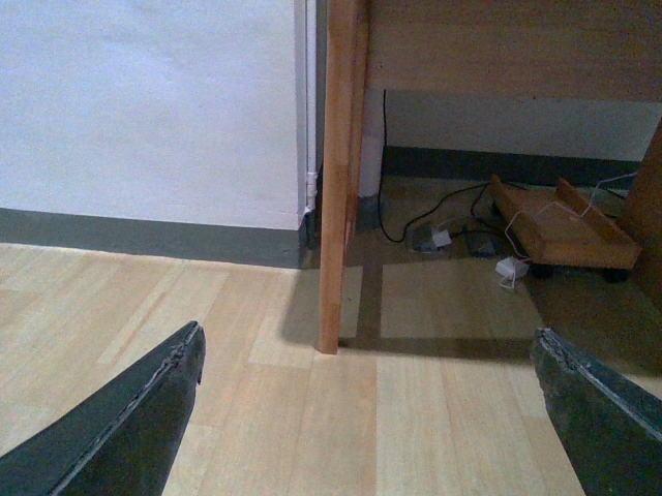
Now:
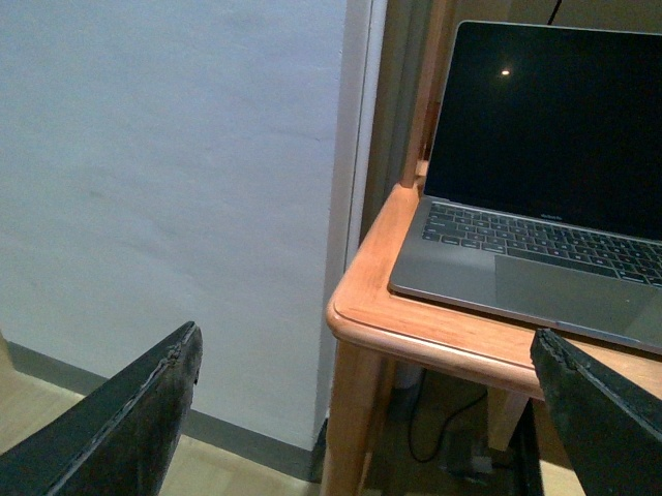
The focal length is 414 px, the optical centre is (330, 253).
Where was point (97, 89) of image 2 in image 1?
out of view
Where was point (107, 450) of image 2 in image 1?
on the gripper
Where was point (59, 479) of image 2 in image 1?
on the gripper
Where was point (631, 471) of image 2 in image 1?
on the gripper
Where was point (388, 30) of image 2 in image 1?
out of view
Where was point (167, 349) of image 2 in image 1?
on the gripper
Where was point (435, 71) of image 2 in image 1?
out of view
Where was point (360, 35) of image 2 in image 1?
out of view
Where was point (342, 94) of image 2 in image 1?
out of view
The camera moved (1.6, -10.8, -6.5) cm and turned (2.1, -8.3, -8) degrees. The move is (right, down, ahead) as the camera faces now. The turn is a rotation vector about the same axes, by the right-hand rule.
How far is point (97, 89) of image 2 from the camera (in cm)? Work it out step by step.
In image 1: out of view, so can't triangulate
Estimated depth ≈ 65.2 cm
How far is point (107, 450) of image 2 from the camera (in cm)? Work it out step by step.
In image 1: it moves with the camera, so can't triangulate
Estimated depth ≈ 6.5 cm
